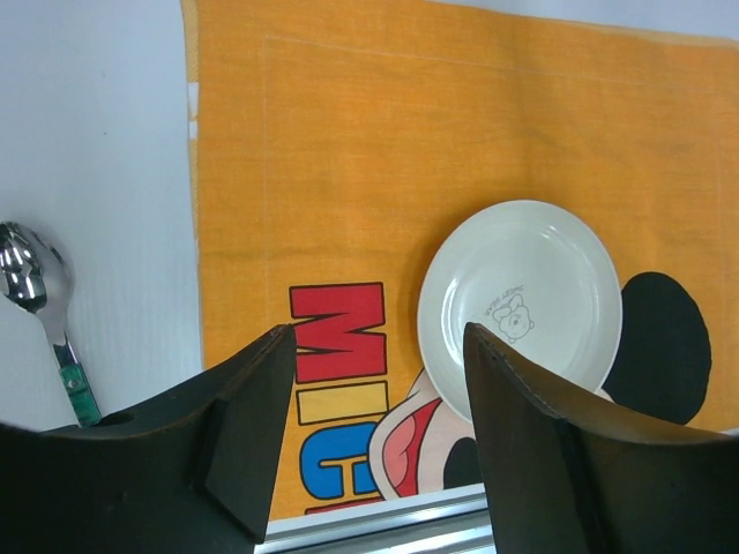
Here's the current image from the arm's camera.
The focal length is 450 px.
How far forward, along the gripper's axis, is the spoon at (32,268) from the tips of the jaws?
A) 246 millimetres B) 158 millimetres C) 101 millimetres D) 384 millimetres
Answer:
C)
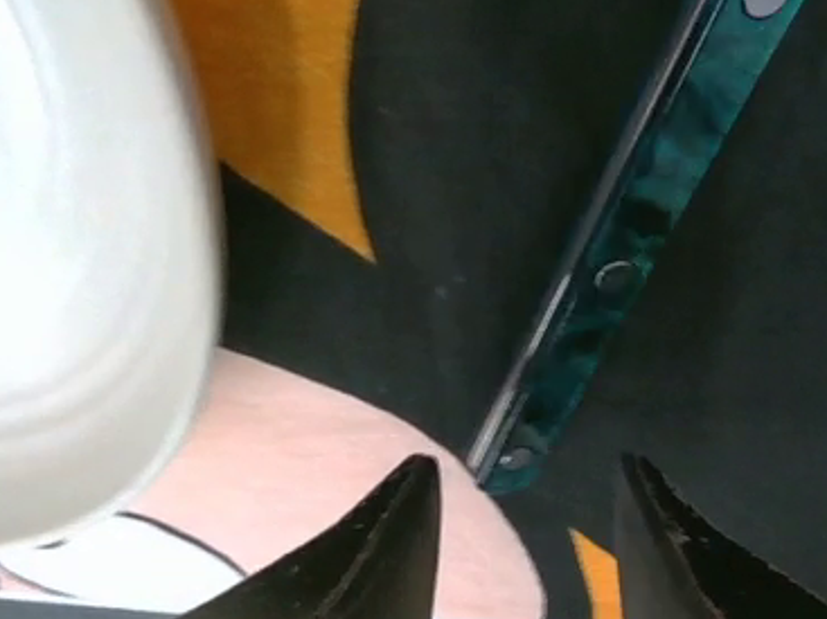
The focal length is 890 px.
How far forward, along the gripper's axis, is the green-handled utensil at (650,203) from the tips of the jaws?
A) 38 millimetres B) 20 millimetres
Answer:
B)
